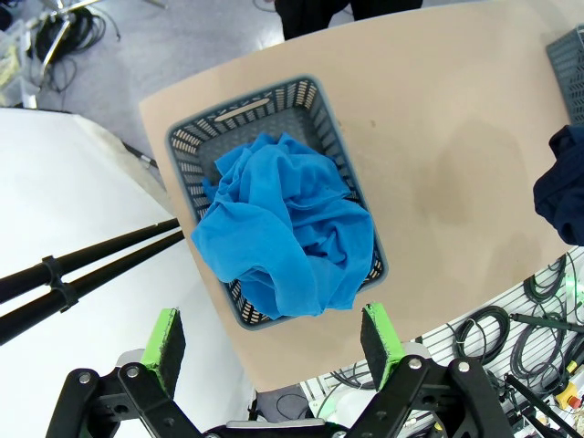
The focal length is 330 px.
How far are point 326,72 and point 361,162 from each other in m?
0.167

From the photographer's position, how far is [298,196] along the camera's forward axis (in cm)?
38.3

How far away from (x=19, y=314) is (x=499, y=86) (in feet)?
2.730

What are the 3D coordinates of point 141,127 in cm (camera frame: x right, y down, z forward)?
(-67.5, -42.6, 135.6)

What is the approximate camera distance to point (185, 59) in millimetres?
1325

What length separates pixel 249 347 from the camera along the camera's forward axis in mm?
580

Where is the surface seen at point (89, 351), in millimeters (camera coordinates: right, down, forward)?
(-385, 248, 519)

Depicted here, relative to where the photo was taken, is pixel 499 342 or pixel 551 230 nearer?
pixel 551 230

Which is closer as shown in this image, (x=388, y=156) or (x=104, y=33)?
(x=388, y=156)

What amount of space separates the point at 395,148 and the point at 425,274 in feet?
0.768

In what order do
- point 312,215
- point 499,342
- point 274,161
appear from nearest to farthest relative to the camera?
point 274,161 < point 312,215 < point 499,342

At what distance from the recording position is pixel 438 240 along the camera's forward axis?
0.565 meters

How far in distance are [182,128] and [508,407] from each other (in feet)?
3.782

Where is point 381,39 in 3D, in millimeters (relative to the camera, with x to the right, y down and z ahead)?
(162, -327, 520)

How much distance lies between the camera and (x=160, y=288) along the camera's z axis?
0.881 m

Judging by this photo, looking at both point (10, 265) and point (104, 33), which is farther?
point (104, 33)

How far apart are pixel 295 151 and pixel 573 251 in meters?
0.900

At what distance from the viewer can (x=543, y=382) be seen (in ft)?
2.553

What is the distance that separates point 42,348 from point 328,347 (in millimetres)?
522

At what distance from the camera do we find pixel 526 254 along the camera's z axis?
57.6cm

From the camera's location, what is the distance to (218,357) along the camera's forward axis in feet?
3.056

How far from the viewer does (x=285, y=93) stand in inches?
17.61

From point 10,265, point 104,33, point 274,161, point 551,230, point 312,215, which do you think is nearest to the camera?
point 274,161
